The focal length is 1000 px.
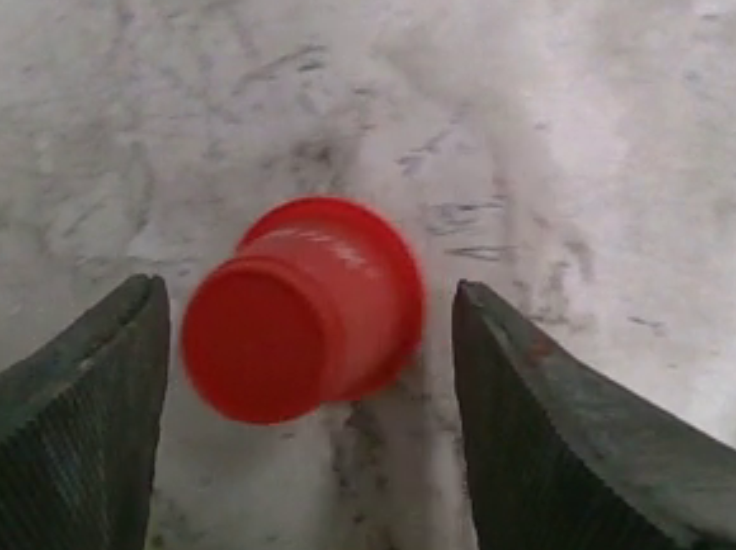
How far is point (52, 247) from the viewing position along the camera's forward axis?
198 millimetres

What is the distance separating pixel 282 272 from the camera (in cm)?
13.7

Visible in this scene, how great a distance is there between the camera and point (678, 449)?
0.288 feet

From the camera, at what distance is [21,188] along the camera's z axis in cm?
19.8

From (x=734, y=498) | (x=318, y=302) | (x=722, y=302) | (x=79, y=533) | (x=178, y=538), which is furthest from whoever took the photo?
(x=178, y=538)

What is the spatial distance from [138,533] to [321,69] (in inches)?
3.62

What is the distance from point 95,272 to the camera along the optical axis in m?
0.20

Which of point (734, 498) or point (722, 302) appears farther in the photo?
point (722, 302)

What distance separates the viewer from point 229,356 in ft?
0.46

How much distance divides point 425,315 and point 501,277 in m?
0.01

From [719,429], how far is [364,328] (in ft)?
0.22

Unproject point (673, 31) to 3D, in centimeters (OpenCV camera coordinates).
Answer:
(5.2, -4.2, 16.8)

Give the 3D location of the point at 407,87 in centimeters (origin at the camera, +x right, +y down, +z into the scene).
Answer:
(0.7, -3.4, 17.9)

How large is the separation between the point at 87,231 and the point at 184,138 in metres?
0.03

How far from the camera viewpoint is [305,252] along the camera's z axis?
0.479 ft

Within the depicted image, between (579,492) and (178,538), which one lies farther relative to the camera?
(178,538)

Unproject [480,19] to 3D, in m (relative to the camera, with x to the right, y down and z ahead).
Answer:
(0.020, -0.046, 0.175)

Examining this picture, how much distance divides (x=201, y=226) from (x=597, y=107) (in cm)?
7.7

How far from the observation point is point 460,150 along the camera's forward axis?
0.18 m

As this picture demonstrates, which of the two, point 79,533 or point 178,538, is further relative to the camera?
point 178,538

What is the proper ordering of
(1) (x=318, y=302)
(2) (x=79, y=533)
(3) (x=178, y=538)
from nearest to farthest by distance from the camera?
(2) (x=79, y=533), (1) (x=318, y=302), (3) (x=178, y=538)

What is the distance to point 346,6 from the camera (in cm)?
18.0
